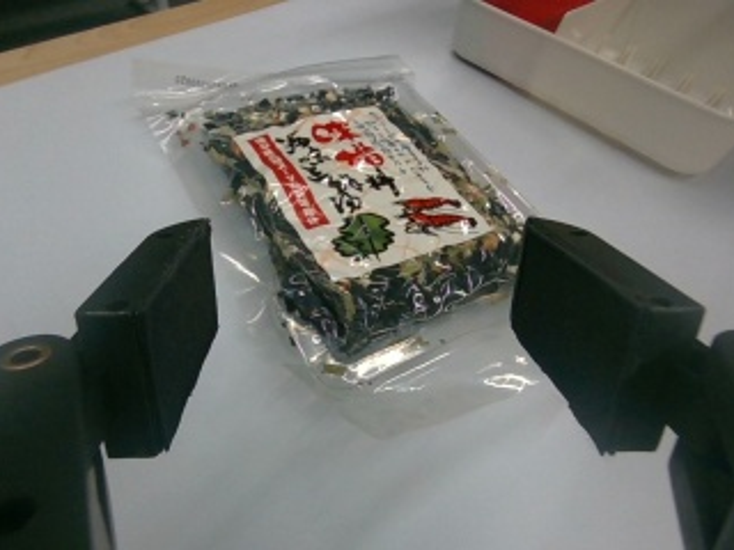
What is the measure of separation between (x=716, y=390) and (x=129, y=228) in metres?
0.24

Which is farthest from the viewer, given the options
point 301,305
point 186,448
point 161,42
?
point 161,42

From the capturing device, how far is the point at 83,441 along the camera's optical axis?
0.06 metres

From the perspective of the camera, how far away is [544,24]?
1.227ft

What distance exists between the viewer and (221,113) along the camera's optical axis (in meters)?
0.29

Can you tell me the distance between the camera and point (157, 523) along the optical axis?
0.16 meters

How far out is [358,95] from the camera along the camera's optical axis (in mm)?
330

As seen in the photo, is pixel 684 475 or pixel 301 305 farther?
pixel 301 305

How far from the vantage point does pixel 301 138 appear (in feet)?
0.94

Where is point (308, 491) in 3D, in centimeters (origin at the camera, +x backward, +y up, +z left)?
(-18.1, -7.9, 2.2)

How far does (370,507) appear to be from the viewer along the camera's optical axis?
0.18 m

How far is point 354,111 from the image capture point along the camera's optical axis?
0.32 m

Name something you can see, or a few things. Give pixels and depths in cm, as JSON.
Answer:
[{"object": "bag", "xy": [354, 218], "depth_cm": 25.1}]

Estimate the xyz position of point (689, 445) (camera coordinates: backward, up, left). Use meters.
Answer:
(-0.072, -0.024, -0.045)

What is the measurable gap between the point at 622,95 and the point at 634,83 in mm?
11

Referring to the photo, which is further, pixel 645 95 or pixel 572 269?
pixel 645 95

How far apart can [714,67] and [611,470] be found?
1.176 ft
